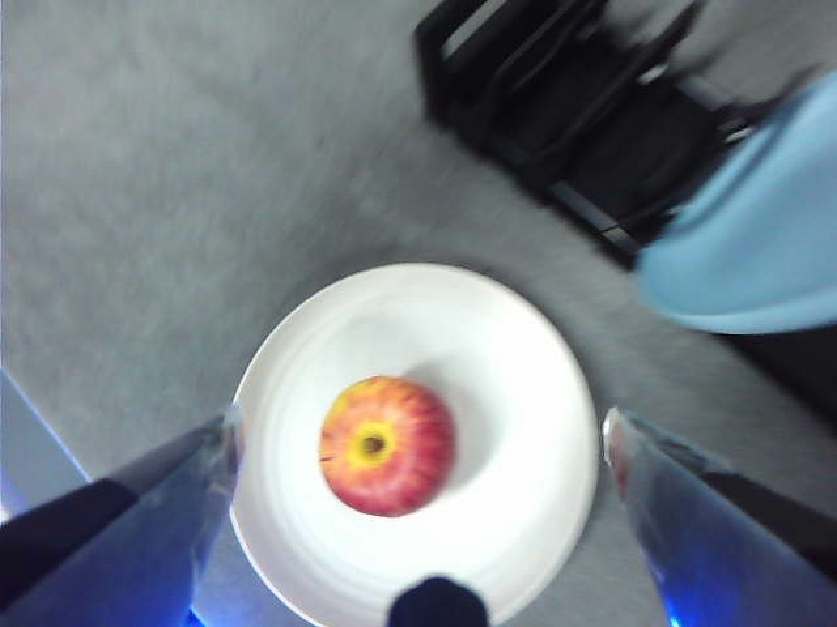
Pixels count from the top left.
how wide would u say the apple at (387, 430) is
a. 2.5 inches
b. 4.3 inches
a
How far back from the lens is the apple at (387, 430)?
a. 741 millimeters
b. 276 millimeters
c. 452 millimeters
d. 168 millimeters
b
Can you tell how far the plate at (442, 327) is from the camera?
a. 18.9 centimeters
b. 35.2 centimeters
b
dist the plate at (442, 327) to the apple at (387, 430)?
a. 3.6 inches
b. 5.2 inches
a
